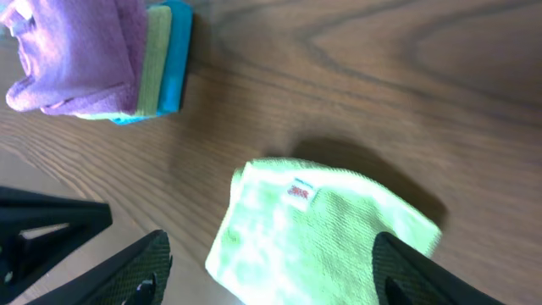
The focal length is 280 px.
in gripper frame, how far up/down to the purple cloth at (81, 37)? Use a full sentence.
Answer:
The up/down move of the end effector in its own frame that lines it up with the purple cloth at (81, 37) is 6.3 cm up.
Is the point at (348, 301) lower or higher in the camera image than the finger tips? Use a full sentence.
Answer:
The point at (348, 301) is lower in the camera image.
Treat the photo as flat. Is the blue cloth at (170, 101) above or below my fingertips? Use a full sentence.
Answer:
In the photo, the blue cloth at (170, 101) is above the fingertips.
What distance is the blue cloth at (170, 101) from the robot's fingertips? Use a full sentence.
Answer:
From the fingertips, the distance to the blue cloth at (170, 101) comes to 25.7 cm.
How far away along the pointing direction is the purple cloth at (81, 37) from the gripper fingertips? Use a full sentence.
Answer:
The approach-axis offset between the TCP and the purple cloth at (81, 37) is 18.3 cm.
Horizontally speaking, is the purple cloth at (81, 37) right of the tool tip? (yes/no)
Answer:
no
